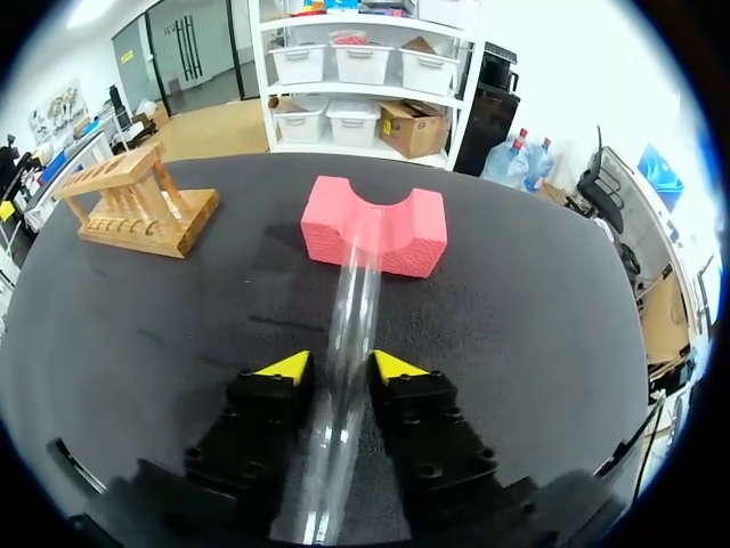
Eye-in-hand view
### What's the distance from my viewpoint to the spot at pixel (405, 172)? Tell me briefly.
That's 0.222 m.

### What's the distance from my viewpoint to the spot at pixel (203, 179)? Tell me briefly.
That's 0.217 m.

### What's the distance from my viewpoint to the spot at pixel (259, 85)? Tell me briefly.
That's 1.014 m.

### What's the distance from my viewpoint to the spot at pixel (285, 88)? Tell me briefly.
That's 1.026 m.

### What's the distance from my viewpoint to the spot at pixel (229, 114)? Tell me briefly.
That's 2.266 m.

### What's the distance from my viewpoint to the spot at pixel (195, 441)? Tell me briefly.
That's 0.089 m.

